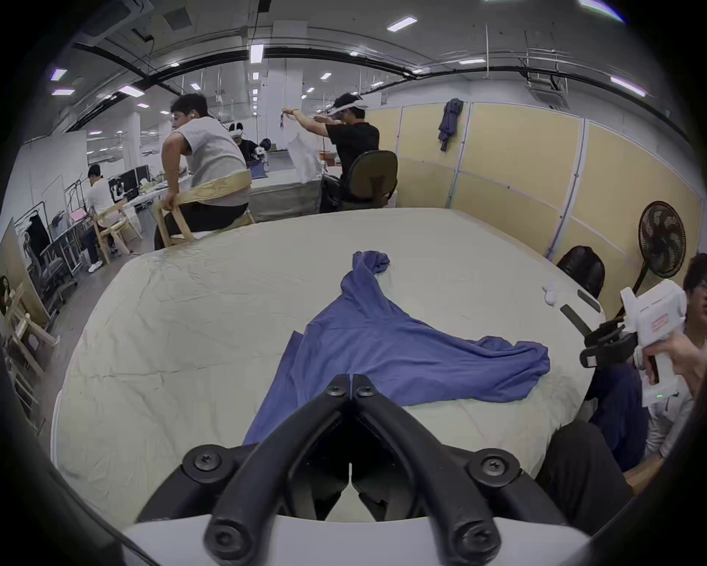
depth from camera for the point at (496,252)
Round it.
76 centimetres
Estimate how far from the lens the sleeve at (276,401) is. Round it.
28 centimetres
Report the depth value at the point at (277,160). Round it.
492 centimetres
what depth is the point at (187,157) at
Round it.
66 centimetres
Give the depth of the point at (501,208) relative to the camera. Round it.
123 centimetres
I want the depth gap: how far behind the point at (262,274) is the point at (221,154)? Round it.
21 centimetres
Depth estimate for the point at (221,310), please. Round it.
43 centimetres
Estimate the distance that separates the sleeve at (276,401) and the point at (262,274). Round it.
37 centimetres
